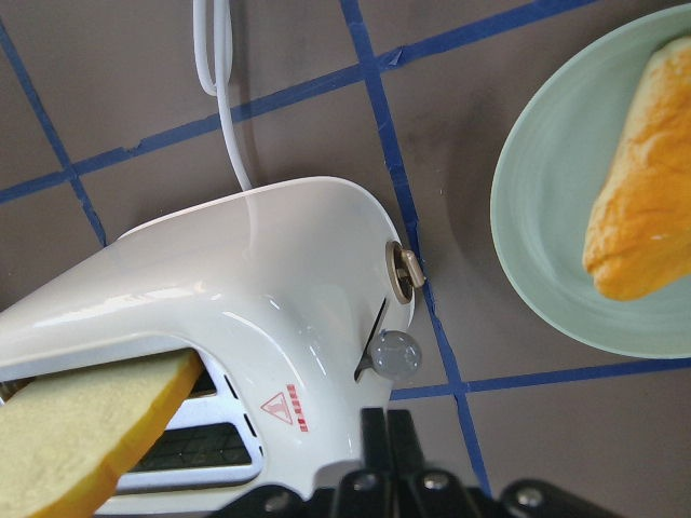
What depth does the camera see the spot at (x=638, y=195) at? No need to be exact. Reply in plain English. Answer: 26 cm or so.
What depth does the camera see the spot at (x=19, y=395) at? No need to be exact. Reply in plain English. Answer: 25 cm or so.
What depth does the camera see the spot at (x=283, y=120) at? No need to be exact. Reply in plain English. Answer: 33 cm or so.
What depth does the camera see the spot at (x=275, y=250) at? No need to be exact. Reply in plain English. Answer: 23 cm or so.
What depth does the camera see the spot at (x=610, y=193) at? No need to be exact. Reply in plain English. Answer: 27 cm or so.
